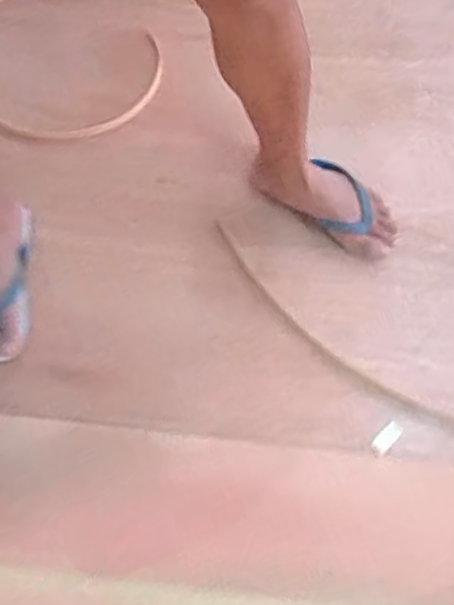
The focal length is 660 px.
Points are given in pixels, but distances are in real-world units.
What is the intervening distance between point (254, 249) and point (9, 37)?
602mm

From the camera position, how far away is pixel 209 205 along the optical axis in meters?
1.03

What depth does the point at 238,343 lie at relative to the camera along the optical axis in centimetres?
100.0

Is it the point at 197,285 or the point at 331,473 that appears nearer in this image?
the point at 331,473

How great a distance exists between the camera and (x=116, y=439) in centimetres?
99.6

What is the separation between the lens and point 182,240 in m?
1.04

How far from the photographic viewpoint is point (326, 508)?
85.0 cm

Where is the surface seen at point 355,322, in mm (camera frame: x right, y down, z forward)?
(196, 29, 1015)

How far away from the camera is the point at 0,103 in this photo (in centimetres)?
109.4

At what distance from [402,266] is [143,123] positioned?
0.49 m

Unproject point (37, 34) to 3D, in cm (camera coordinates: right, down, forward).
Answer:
(-34.8, -49.1, 116.2)

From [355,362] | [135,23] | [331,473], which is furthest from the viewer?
[135,23]

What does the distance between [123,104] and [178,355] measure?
0.45m

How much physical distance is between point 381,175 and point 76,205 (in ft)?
1.66

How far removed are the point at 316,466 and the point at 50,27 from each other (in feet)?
2.92

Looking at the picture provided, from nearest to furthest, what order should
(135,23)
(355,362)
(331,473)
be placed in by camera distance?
(331,473), (355,362), (135,23)

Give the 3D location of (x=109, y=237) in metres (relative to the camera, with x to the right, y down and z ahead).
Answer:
(-0.188, -0.105, 1.043)

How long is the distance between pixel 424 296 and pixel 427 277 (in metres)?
0.03

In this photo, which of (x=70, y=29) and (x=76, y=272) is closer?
(x=76, y=272)

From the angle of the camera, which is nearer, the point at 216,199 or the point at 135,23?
the point at 216,199

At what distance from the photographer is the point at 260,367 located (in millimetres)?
983

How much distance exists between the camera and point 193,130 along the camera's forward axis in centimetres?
107.2

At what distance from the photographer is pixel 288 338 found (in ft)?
3.23
